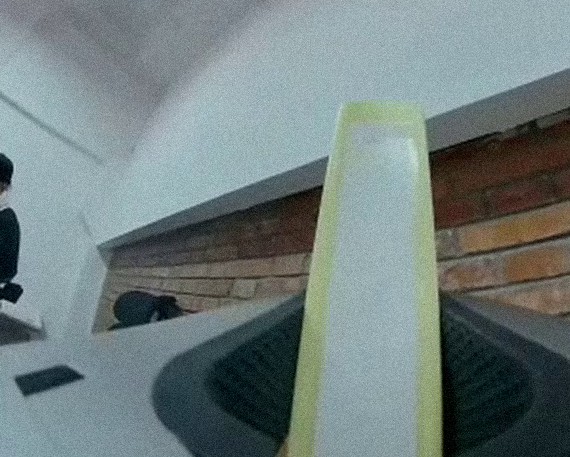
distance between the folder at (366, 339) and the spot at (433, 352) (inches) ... 1
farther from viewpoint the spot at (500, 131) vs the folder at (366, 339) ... spot at (500, 131)
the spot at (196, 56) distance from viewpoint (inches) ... 92
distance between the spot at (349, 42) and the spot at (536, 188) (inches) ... 23
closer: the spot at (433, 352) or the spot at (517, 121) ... spot at (433, 352)
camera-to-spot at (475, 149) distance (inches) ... 17
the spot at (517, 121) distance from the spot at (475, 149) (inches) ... 4
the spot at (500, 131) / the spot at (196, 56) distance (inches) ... 105
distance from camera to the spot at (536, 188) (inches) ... 13
